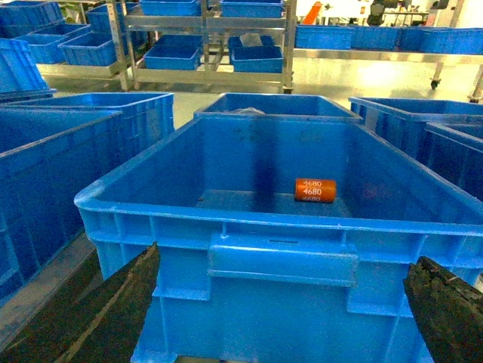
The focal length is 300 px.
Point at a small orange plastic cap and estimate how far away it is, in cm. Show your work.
Pixel: (321, 190)
Endpoints: (295, 189), (336, 191)
Apparent span = √((336 - 295)² + (191 - 189)²) = 41 px
Real span ≈ 7.8 cm
Depth = focal length × real span / apparent span = 300 × 7.8 / 41 = 57.1 cm
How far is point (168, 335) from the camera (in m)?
0.264
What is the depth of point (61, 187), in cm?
43.8
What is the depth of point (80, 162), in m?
0.489
